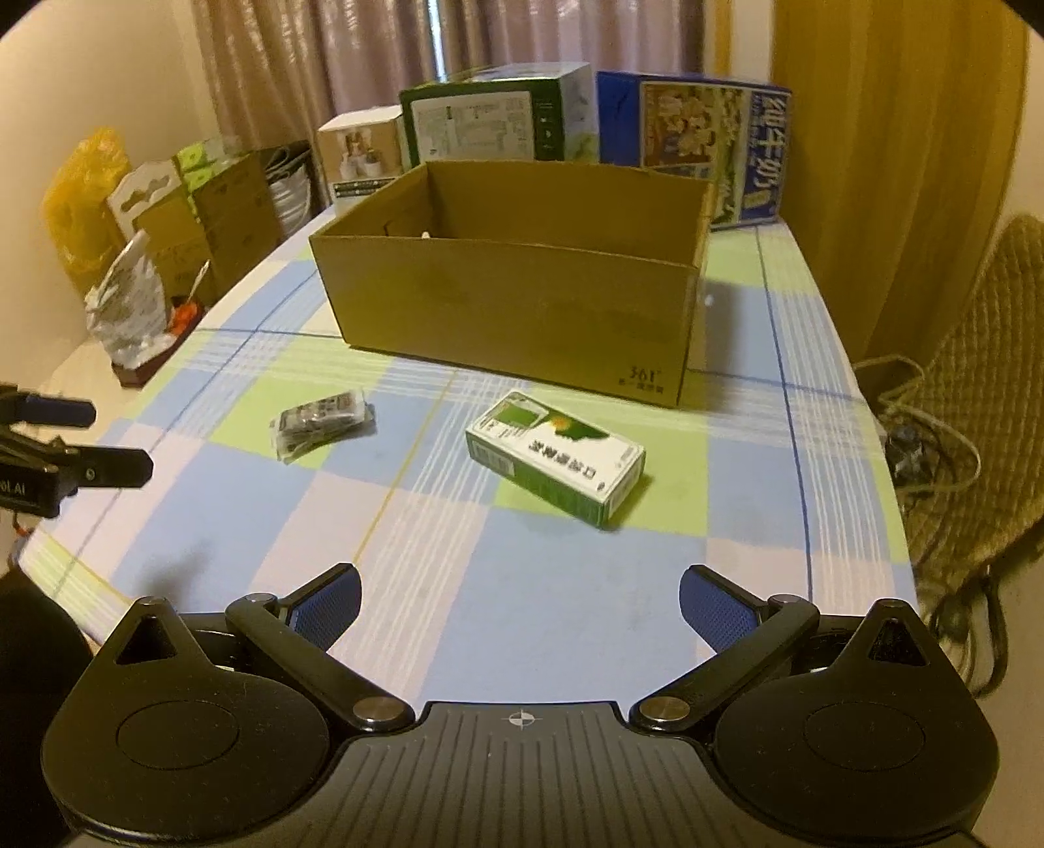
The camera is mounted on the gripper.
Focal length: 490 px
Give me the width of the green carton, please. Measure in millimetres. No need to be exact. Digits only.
61
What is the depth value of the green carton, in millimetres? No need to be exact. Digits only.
319
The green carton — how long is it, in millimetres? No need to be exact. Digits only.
119
